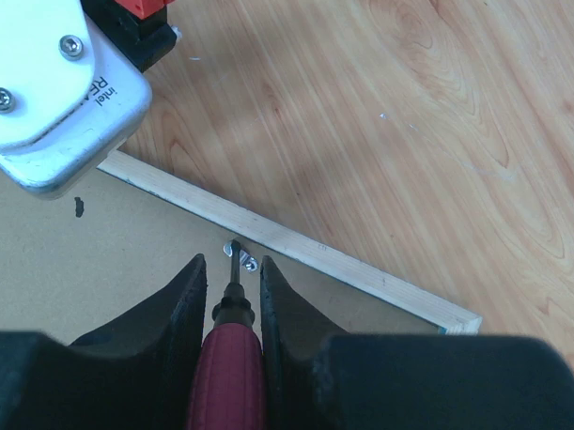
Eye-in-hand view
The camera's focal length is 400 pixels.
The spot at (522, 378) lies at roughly 33 mm from the camera.
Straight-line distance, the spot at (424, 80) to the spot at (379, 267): 121 mm.
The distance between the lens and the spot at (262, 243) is 231 mm.
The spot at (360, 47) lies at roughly 263 mm from the camera.
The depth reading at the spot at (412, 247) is 251 mm.
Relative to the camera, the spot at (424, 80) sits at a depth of 262 mm.
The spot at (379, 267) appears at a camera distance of 249 mm.
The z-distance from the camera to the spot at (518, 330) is 248 mm.
